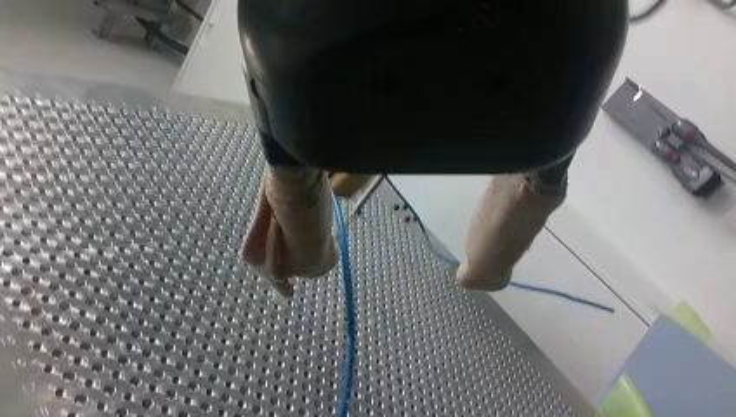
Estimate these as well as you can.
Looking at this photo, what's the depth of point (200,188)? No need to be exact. About 0.62 metres.
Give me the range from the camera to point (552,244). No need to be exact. I'd estimate 1.34 metres.
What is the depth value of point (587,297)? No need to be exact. It's roughly 1.28 metres from the lens.
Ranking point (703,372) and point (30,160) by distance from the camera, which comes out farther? Point (703,372), by depth.
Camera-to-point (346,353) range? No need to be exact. 0.55 metres.
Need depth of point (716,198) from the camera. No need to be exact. 1.21 metres.
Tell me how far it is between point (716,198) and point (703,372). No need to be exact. ~0.42 metres
